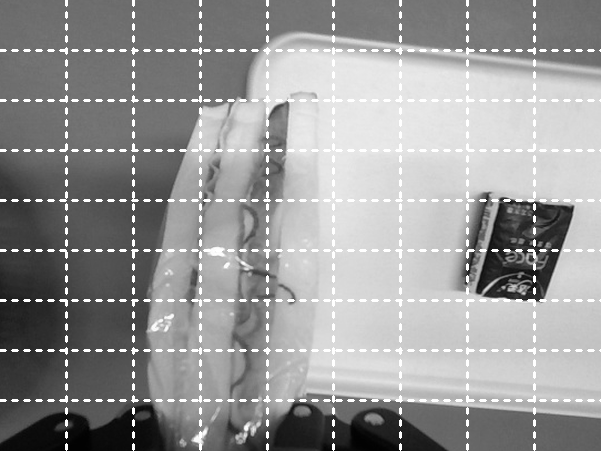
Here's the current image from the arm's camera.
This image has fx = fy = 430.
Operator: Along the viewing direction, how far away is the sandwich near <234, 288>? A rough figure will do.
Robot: 13 cm
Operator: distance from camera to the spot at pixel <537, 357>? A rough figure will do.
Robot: 36 cm
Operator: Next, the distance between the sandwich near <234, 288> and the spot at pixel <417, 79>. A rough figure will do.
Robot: 23 cm
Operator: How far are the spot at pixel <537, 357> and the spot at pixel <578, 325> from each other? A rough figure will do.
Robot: 4 cm
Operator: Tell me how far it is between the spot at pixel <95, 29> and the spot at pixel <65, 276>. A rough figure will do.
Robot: 18 cm
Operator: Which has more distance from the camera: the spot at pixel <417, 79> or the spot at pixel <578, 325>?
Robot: the spot at pixel <578, 325>
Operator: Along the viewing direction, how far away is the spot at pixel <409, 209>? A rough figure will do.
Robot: 32 cm
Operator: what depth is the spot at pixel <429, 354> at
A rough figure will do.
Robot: 35 cm
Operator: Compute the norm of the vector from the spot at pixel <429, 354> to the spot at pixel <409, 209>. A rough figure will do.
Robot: 12 cm
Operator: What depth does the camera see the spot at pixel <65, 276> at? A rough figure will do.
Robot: 33 cm
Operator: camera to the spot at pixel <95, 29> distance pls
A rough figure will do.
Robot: 29 cm
